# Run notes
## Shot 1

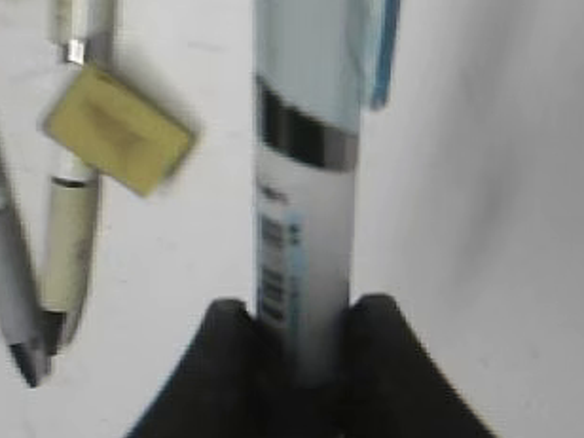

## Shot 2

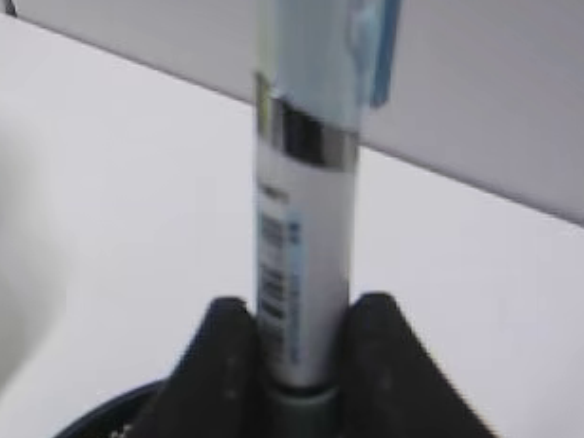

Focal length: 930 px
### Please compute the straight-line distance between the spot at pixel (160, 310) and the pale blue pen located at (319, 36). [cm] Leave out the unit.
21.2

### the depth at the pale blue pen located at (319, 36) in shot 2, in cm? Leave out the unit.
8.6

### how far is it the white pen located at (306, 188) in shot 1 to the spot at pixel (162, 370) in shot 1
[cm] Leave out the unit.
18.8

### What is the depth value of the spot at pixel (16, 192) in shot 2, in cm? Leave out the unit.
32.1

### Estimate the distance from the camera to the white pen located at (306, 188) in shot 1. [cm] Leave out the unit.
9.6

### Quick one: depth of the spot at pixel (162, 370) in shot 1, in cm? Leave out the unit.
27.4

